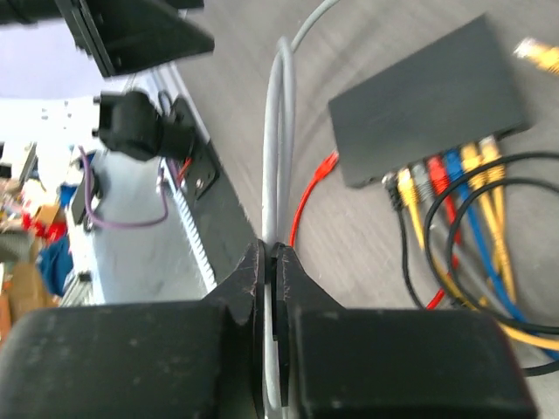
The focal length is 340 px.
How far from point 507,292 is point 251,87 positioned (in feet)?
1.30

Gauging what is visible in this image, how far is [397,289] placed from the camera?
0.33 metres

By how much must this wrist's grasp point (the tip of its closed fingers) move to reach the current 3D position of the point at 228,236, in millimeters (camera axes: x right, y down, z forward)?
(-73, 21, 347)

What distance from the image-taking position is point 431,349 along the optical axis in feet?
0.10

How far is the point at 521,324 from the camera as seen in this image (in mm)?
241

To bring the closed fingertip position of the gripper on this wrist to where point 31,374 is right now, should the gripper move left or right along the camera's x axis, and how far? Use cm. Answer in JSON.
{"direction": "left", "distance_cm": 1.9}

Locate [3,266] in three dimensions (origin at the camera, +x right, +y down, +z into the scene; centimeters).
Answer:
(-196.8, 41.0, 240.5)

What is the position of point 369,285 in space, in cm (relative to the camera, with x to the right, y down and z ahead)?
(9.0, 7.7, 34.6)

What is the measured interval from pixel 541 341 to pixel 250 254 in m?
0.23

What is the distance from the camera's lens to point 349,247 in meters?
0.36

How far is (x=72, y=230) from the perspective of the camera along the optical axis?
0.91 metres

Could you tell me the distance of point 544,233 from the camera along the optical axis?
0.26 m

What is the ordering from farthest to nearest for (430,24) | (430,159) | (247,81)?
1. (247,81)
2. (430,24)
3. (430,159)

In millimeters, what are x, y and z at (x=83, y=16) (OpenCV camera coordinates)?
(-129, -127, 222)

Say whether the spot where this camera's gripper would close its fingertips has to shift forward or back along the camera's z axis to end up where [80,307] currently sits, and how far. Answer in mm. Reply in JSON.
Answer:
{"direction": "back", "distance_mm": 115}

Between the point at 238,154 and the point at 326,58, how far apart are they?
0.18 m

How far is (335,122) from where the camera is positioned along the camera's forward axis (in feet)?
1.19

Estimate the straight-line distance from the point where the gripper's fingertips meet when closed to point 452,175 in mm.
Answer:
209

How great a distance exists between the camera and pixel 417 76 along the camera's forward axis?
1.005 feet

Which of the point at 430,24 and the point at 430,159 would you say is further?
the point at 430,24

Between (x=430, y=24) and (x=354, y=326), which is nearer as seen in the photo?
(x=354, y=326)

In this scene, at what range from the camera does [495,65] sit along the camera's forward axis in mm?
265

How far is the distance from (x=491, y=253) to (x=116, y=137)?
45.0cm

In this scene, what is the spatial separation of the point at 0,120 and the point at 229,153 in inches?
11.46

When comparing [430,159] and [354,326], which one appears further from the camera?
[430,159]

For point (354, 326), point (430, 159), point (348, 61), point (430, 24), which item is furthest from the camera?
point (348, 61)

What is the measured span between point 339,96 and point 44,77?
0.63 m
